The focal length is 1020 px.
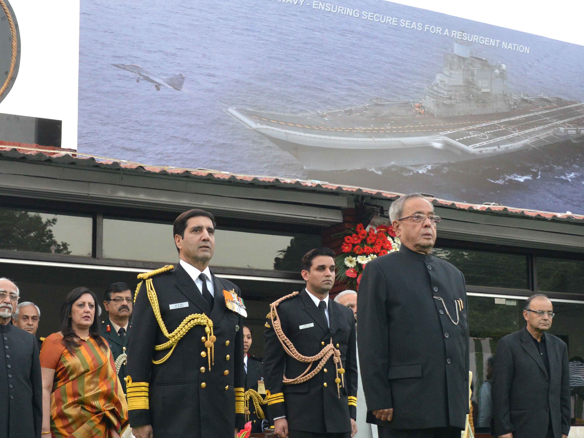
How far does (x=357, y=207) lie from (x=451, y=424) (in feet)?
20.3

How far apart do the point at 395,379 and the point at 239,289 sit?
21.3ft

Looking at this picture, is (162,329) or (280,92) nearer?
(162,329)

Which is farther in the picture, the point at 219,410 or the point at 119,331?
the point at 119,331

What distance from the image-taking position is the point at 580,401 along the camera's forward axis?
12.8 m

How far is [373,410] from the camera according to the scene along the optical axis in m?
4.27

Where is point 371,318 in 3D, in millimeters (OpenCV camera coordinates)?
(339, 424, 4353)

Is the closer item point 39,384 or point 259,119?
point 39,384

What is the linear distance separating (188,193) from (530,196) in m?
10.5

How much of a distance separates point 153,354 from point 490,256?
300 inches

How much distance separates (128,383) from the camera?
457 cm

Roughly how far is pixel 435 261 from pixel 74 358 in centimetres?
290

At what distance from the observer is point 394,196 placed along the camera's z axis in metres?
9.97

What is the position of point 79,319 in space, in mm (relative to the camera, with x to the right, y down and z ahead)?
(-1364, 647, 6539)

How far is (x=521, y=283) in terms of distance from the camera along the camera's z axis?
11.8 metres

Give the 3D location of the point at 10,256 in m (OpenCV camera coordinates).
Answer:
(-2.46, 0.33, 8.94)

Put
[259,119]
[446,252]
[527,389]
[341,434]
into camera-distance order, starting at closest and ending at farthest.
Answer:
[341,434]
[527,389]
[446,252]
[259,119]

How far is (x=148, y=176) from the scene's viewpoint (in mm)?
9327

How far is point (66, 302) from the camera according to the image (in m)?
6.69

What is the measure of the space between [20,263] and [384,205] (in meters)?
3.58

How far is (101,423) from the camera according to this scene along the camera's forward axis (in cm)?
654

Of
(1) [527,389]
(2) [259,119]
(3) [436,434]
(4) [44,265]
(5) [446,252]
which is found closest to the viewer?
(3) [436,434]

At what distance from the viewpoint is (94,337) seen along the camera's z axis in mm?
6737
